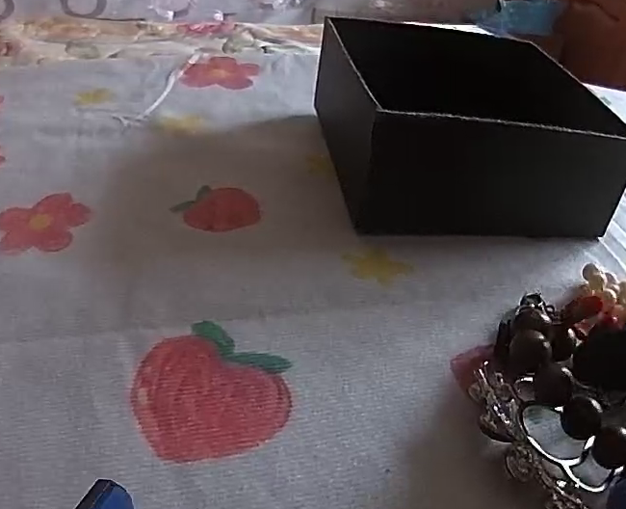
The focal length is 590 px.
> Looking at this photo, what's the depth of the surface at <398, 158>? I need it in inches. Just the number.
8.8
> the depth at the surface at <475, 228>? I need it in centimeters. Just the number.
25.2
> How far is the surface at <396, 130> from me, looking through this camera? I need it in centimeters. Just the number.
21.6
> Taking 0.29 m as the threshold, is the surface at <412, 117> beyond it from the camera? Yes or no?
no
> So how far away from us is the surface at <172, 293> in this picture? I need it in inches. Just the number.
8.2
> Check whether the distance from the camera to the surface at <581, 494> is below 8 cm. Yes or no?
no
